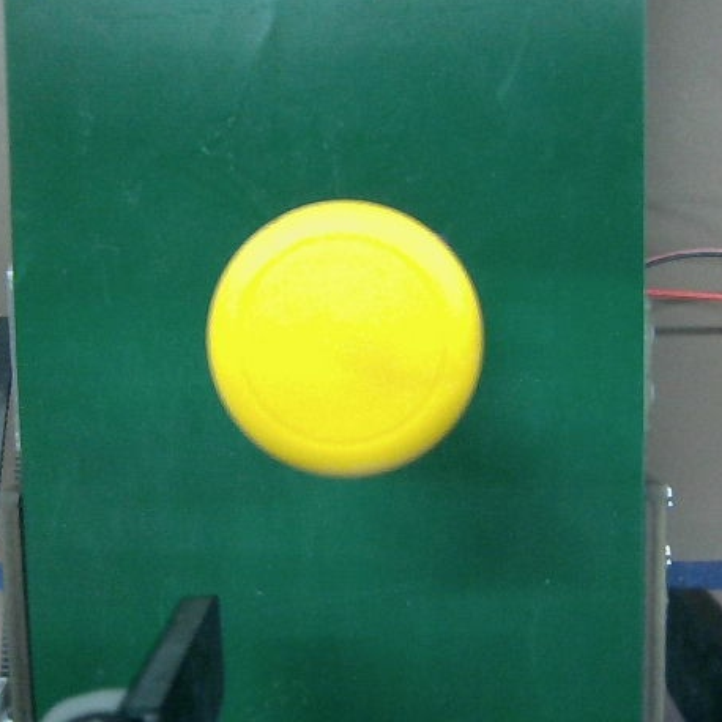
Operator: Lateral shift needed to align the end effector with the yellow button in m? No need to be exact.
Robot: left 0.02
